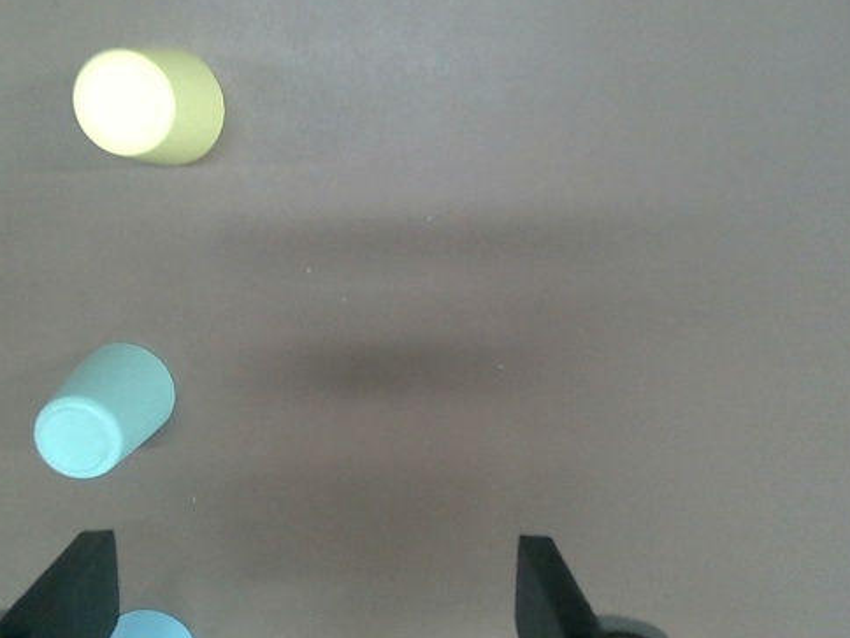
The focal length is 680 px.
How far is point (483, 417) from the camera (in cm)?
49.7
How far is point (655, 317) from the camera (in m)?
0.47
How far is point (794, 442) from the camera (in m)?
0.50
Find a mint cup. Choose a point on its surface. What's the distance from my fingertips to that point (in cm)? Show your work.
Where the fingertips would meet: pixel (325, 550), depth ≈ 16.4 cm
Mint cup: pixel (116, 398), depth ≈ 43.2 cm
Forward = object depth − fingertip depth = 43.2 − 16.4 = 26.8 cm
Right of the fingertips ≈ -15.0 cm
Down from the fingertips ≈ 0.1 cm
Distance = √(forward² + right² + down²) = √(26.8² + (-15.0)² + 0.1²) = 30.7 cm
